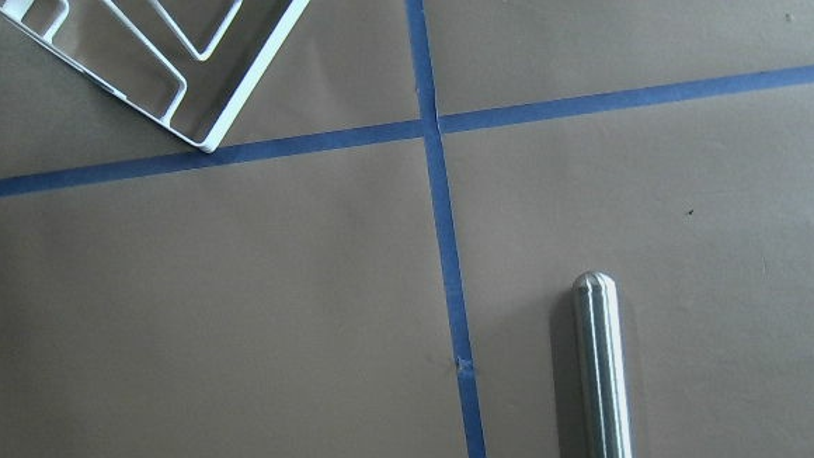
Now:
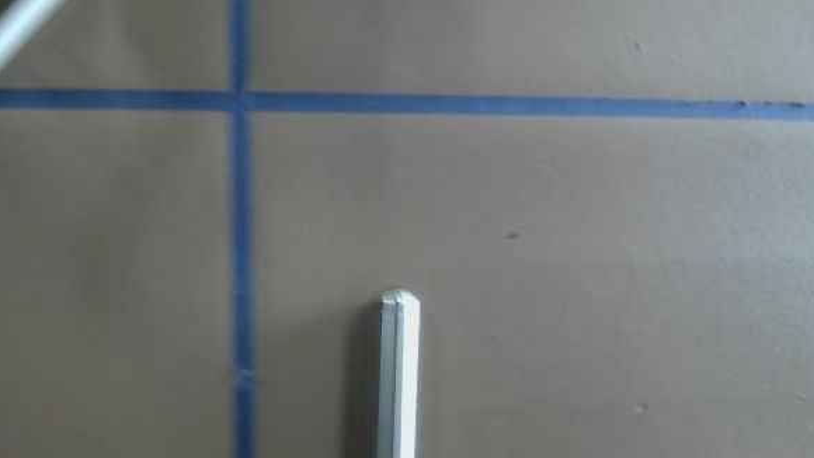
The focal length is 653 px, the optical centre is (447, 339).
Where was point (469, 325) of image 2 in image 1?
[659, 299]
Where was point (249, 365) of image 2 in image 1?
[469, 357]
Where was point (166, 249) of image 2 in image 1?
[386, 264]
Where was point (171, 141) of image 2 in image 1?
[380, 169]
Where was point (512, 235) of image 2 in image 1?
[690, 210]
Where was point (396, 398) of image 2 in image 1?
[605, 372]
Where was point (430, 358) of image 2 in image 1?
[627, 334]
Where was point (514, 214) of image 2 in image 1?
[689, 191]
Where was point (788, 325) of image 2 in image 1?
out of view
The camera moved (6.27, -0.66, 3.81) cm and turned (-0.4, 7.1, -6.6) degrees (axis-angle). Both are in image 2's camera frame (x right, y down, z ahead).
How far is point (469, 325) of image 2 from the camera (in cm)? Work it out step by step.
Same point in image 1: (659, 299)
Lens distortion: small
With the camera's turn undone = (659, 299) rotated by (0.4, -7.1, 6.6) degrees = (576, 315)
Parallax in x = 576 − 469 = 107 px
Pixels from centre = 576 − 447 = 129 px
Depth = (focal length × move right − pixels from centre × move ahead) ÷ parallax = (653 × 6.27 − 129 × 3.81) ÷ 107 = (4094.31 − 491.49) ÷ 107 = 3602.82 ÷ 107 = 33.7 cm
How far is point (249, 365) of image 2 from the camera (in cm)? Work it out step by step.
Same point in image 1: (469, 357)
Lens distortion: small
With the camera's turn undone = (469, 357) rotated by (0.4, -7.1, 6.6) degrees = (386, 350)
Parallax in x = 386 − 249 = 137 px
Pixels from centre = 386 − 447 = -61 px
Depth = (focal length × move right − pixels from centre × move ahead) ÷ parallax = (653 × 6.27 − (-61) × 3.81) ÷ 137 = (4094.31 − (-232.41)) ÷ 137 = 4326.72 ÷ 137 = 31.6 cm
